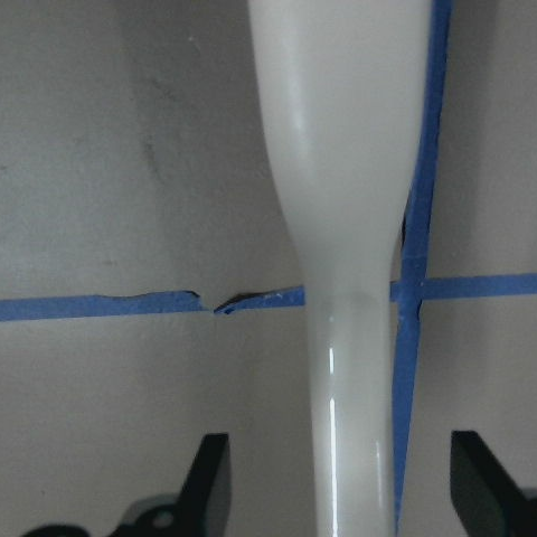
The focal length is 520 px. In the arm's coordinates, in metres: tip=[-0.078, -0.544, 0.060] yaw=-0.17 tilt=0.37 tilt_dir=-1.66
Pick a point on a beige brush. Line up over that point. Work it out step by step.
Beige brush: pixel (349, 224)
Going straight down, the gripper lands at: (340, 459)
Offset right in the picture ~ 0.001 m
Offset up in the picture ~ 0.077 m
Picture right, in the arm's axes = (cos(yaw), sin(yaw)) = (cos(-0.17), sin(-0.17)) = (0.986, -0.169)
Picture up, in the arm's axes = (-sin(yaw), cos(yaw)) = (0.169, 0.986)
Move = offset right * picture right + offset up * picture up = 0.001 * (0.986, -0.169) + 0.077 * (0.169, 0.986) = (0.014, 0.076) m
Goal = tip + move = (-0.078, -0.544) + (0.014, 0.076) = (-0.064, -0.468) m
Length of the move = sqrt(0.014**2 + 0.076**2) = 0.077 m
Lined up before moving (within 0.02 m)? 0.077 >= 0.02, so no
